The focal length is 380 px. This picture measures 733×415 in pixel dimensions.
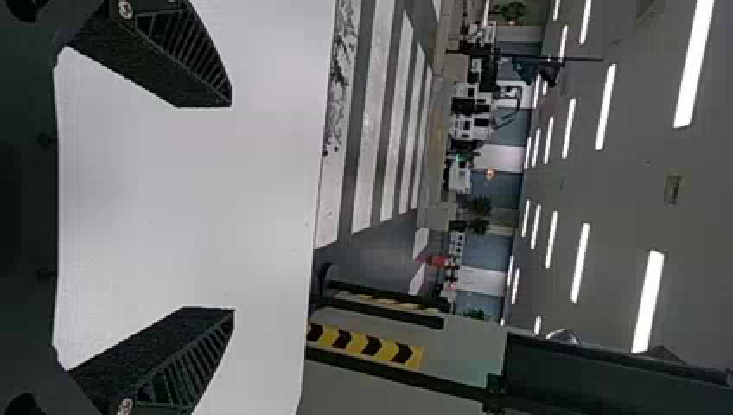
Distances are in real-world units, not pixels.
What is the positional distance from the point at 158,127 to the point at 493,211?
12.822 meters

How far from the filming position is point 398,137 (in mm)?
4369

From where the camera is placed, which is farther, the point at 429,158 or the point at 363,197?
the point at 429,158

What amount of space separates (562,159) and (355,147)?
6609 mm

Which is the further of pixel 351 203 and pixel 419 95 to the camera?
pixel 419 95

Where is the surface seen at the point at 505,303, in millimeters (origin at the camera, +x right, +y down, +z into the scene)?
(4378, 3210, 12309)

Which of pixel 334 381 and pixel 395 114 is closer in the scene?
pixel 334 381

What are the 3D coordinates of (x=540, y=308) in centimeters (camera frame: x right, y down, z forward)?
(363.8, 223.1, 810.7)

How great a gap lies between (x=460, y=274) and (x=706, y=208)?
1019.5 cm

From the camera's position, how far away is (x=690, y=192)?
10.214ft

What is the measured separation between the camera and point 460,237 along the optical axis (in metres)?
12.768

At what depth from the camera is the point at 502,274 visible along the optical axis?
12403 mm

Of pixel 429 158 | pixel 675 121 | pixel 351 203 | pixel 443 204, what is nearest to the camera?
pixel 351 203

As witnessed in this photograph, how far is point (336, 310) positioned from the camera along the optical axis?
8.729 ft

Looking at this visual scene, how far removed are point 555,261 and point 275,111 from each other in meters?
8.079

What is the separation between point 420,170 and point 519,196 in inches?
278.34

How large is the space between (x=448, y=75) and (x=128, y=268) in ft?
22.232

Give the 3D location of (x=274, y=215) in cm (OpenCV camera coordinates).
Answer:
(-12.1, 1.2, 46.4)

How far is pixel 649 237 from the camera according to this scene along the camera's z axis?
371.0cm

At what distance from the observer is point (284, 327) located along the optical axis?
0.525m

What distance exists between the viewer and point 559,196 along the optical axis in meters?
7.970

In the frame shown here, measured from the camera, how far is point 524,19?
41.430ft

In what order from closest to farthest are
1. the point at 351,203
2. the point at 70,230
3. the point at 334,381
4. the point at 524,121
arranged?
the point at 70,230
the point at 334,381
the point at 351,203
the point at 524,121
